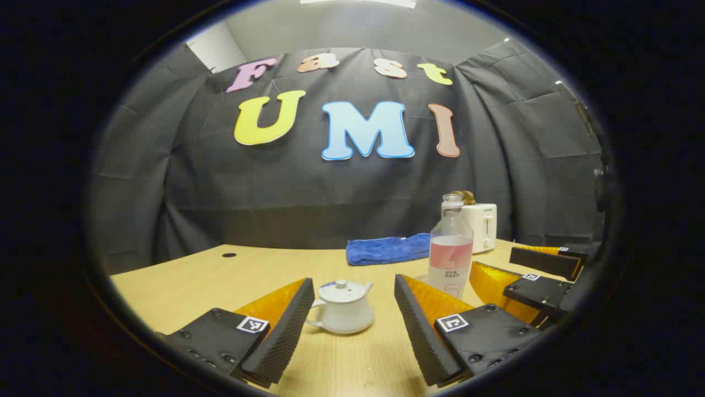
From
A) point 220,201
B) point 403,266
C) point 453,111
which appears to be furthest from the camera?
point 453,111

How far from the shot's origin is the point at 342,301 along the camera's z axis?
0.586 ft

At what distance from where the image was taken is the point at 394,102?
67.0 cm

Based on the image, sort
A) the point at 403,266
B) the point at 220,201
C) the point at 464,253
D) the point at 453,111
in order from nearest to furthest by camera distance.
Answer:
the point at 464,253, the point at 403,266, the point at 220,201, the point at 453,111

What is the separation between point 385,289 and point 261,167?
0.657 meters

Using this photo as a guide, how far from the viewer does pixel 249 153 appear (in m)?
0.637

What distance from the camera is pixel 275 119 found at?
2.100 feet

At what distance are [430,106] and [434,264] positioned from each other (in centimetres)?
85.2

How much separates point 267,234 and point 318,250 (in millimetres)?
220

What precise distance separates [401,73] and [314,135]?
64.8 cm

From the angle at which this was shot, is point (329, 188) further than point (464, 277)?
Yes

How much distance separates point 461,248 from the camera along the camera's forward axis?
0.181 meters

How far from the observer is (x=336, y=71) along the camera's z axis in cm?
65.9

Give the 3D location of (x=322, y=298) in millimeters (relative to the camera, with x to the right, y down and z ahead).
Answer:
(-35, 134, 188)

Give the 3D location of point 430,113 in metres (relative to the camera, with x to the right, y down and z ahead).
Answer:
(0.390, -0.494, 0.685)

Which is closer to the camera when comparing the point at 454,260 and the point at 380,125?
the point at 454,260

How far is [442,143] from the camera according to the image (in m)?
0.690

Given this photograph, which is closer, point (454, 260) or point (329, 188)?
point (454, 260)

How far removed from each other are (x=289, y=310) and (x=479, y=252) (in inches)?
22.80

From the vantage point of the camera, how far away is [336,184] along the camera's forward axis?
0.661 m

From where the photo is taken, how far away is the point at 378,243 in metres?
0.625

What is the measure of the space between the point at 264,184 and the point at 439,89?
1056 mm

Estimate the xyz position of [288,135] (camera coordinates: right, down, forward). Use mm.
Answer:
(-257, -316, 648)
